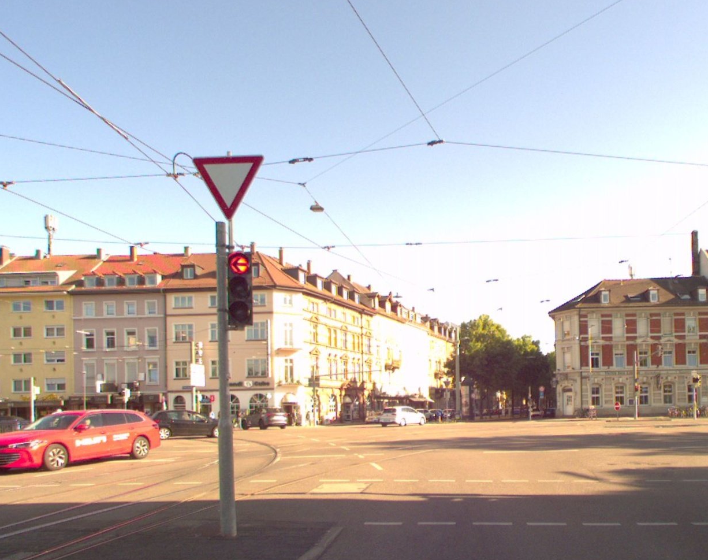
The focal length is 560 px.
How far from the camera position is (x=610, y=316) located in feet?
179

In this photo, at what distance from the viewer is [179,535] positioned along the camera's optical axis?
628 cm

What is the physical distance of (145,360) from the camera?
6213cm

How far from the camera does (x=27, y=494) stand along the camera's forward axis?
33.8 ft

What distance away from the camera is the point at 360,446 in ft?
62.6

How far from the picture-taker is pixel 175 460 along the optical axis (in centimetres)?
1628

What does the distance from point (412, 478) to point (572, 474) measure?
333cm

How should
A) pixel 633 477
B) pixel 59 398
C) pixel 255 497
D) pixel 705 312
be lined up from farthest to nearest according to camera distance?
1. pixel 59 398
2. pixel 705 312
3. pixel 633 477
4. pixel 255 497

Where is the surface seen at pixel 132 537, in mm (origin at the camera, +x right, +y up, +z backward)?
(-2436, -2814, -6240)

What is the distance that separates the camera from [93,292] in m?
64.2

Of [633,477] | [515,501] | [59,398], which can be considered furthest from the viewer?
[59,398]

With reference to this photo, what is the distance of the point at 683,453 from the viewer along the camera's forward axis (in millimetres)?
13711

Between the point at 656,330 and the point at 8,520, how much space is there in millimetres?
57871

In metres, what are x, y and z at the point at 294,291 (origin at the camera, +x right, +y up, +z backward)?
(-5.86, -1.49, -62.03)

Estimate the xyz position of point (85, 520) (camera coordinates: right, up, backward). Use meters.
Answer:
(-3.47, -3.12, -7.49)

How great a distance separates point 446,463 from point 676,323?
166 ft

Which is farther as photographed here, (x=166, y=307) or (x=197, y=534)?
(x=166, y=307)

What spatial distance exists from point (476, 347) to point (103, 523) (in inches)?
2369

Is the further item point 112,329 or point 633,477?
point 112,329

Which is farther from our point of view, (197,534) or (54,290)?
(54,290)

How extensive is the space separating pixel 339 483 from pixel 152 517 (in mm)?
3591

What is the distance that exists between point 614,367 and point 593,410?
7358 mm

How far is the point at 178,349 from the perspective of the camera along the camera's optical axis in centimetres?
6173
